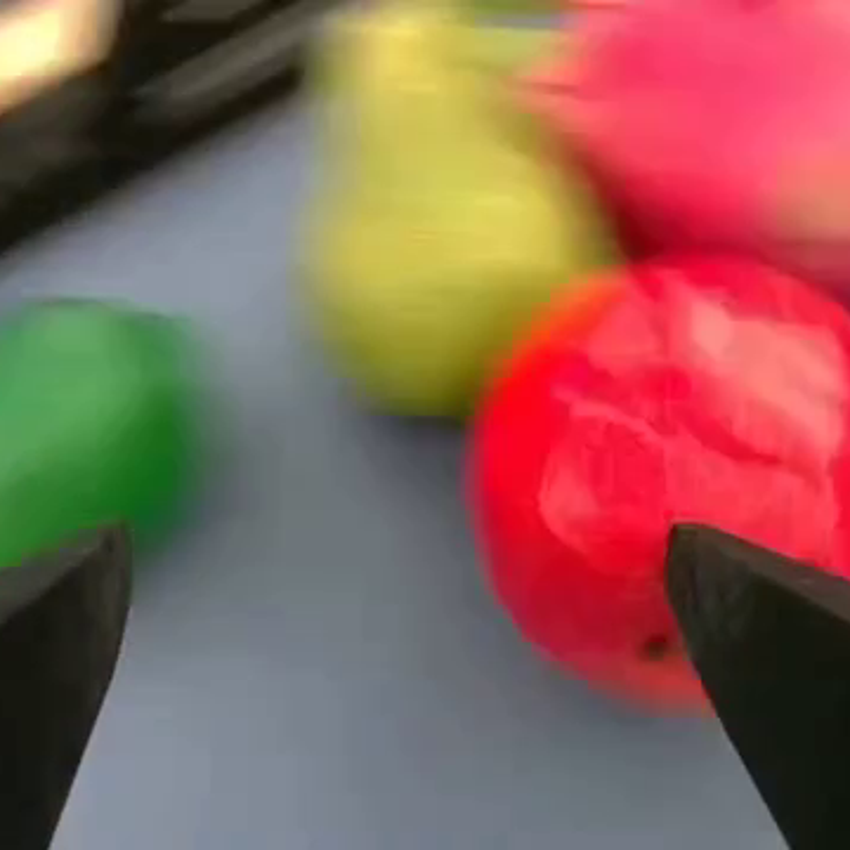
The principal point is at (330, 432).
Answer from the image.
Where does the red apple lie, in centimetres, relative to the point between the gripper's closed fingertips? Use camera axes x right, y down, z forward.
(5.2, -1.3, 1.6)
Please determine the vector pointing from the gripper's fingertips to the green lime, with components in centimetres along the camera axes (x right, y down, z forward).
(-7.5, -1.7, 6.3)
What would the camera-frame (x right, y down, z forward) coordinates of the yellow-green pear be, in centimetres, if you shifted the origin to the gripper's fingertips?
(1.6, -6.9, 6.3)
